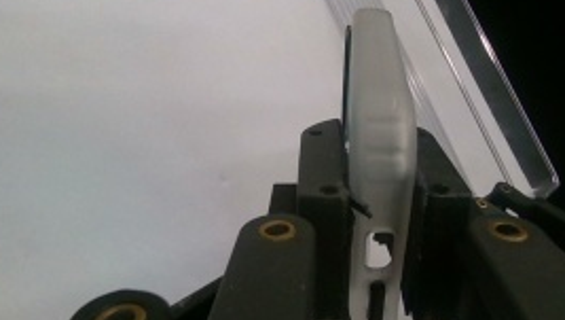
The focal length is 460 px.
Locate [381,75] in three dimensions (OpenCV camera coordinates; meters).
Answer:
(0.021, -0.018, 0.097)

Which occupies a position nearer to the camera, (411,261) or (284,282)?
(284,282)

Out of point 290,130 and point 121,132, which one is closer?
point 121,132

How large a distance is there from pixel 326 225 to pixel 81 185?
6.02 inches

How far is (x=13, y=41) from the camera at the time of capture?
0.209 meters

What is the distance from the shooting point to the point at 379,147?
8.5 cm

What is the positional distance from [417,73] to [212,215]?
0.279 metres

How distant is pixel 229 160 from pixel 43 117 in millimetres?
92

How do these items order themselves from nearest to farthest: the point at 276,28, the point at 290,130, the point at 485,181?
the point at 290,130
the point at 276,28
the point at 485,181

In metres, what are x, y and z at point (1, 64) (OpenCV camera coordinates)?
(-0.119, -0.040, 0.202)

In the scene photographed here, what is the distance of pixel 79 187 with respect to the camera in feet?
0.659

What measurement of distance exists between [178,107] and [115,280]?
0.097m

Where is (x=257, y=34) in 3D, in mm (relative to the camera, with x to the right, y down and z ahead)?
(-17, -85, 314)

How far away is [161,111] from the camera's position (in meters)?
0.242

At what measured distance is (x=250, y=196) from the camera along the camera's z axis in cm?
25.6

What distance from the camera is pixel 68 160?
203 mm

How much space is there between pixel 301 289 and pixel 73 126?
18.0 cm

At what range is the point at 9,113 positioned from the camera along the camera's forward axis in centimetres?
19.6

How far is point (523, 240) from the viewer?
69mm

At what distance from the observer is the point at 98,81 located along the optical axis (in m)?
0.226

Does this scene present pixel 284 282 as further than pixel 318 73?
No

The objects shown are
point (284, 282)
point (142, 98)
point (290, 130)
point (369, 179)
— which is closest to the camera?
point (284, 282)

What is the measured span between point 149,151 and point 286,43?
147mm
